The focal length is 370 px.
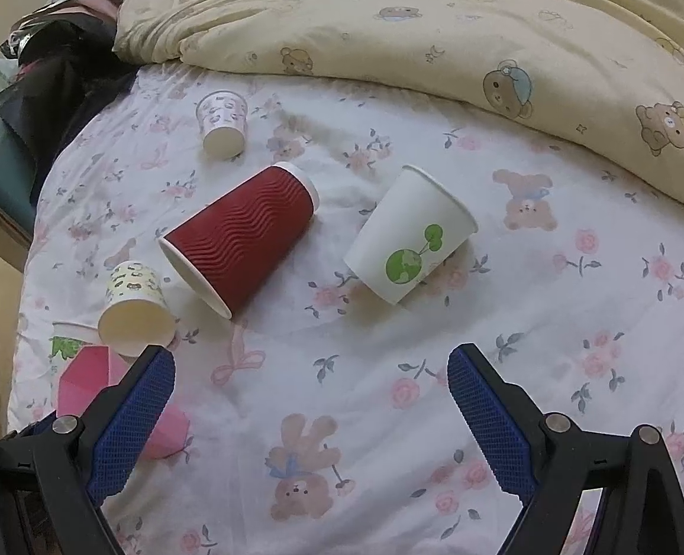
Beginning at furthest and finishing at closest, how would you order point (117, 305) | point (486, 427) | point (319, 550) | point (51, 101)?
point (51, 101), point (117, 305), point (319, 550), point (486, 427)

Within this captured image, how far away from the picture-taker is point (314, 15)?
0.400 meters

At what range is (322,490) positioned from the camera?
0.212 meters

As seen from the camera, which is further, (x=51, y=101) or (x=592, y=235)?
(x=51, y=101)

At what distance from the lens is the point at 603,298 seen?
8.33 inches

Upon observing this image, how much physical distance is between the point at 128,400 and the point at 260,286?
0.231m

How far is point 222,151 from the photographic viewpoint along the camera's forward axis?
41.2 cm

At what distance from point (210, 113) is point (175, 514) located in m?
0.429

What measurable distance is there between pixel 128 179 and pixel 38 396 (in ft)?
1.092

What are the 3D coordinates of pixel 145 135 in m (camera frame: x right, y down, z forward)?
(-0.323, -0.233, 0.506)

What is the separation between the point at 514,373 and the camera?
214 mm

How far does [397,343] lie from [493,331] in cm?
6.9

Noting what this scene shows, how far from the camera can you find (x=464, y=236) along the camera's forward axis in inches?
9.27

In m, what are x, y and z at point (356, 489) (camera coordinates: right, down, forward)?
(0.012, 0.137, 0.207)

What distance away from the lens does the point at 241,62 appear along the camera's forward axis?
0.485m

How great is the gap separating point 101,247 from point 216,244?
0.263 meters

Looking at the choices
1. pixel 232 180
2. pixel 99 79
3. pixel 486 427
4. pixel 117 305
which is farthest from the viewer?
pixel 99 79

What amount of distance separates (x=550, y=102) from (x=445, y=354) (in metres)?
0.230

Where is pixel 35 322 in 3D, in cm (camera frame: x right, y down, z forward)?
(-39.5, 6.9, 34.9)

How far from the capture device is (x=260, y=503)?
21.5 cm

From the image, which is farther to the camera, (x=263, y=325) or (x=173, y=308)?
(x=173, y=308)

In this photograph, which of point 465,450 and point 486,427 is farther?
point 465,450

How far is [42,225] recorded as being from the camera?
17.61 inches
